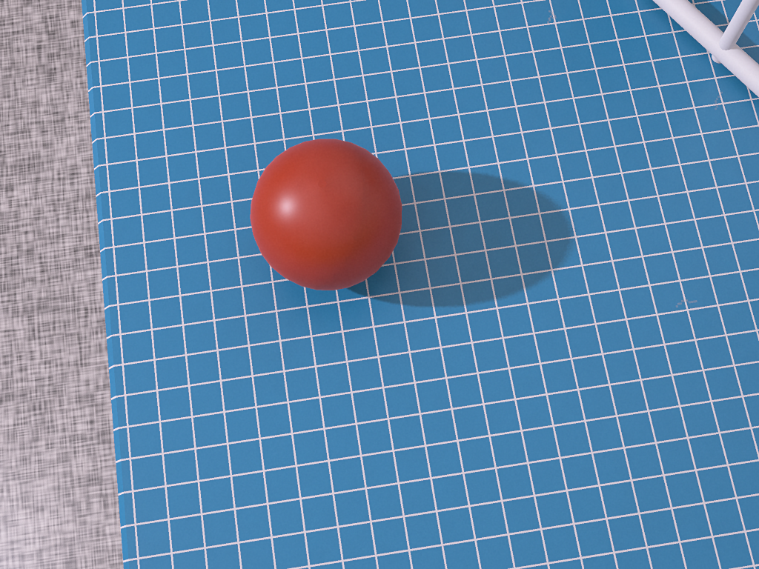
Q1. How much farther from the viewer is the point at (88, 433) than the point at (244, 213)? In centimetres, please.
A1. About 84 centimetres.

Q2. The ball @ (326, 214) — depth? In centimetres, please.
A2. About 27 centimetres.

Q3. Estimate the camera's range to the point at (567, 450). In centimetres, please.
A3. About 29 centimetres.

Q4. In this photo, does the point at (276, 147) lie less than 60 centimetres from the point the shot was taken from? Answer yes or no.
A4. Yes.

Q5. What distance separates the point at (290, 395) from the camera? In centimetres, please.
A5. About 30 centimetres.

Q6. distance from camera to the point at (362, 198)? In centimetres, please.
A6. About 27 centimetres.

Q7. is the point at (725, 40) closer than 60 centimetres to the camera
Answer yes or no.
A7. Yes.

